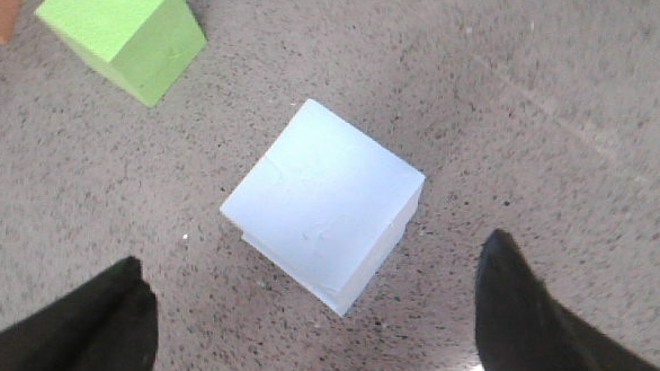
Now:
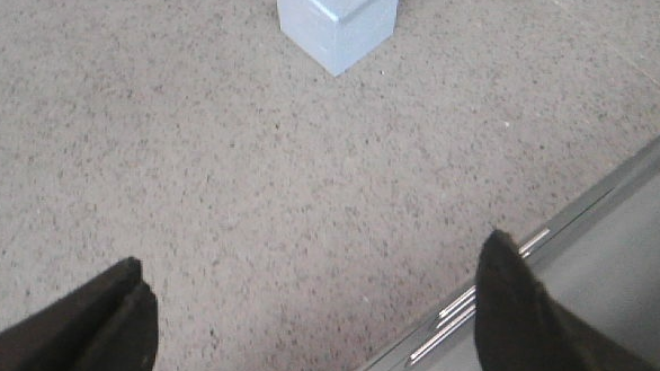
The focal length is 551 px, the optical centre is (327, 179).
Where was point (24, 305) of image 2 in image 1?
out of view
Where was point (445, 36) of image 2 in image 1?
[467, 228]
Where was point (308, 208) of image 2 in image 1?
out of view
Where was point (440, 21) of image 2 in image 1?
[458, 205]
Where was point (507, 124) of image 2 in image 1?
hidden
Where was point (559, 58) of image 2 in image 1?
[615, 239]
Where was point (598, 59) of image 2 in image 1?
out of view
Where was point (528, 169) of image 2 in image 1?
out of view
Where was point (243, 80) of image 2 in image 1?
[231, 341]
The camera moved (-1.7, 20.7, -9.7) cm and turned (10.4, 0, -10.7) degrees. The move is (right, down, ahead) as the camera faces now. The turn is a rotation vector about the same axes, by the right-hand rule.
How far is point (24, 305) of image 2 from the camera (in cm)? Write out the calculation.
In image 1: out of view, so can't triangulate
Depth by eye ≈ 32.1 cm
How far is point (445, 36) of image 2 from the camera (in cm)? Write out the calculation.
In image 1: (467, 228)
Lens distortion: small
Corrected for the turn = (467, 228) rotated by (-10.4, 0, 10.7) degrees = (451, 358)
Shift in y = 358 - 36 = 322 px
Pixels from centre = 358 - 179 = 179 px
Depth = (focal length × move down - pixels from centre × move ahead) / shift = (551 × 20.7 - 179 × (-9.7)) / 322 = (11405.7 - (-1736.3)) / 322 = 13142 / 322 = 40.8 cm
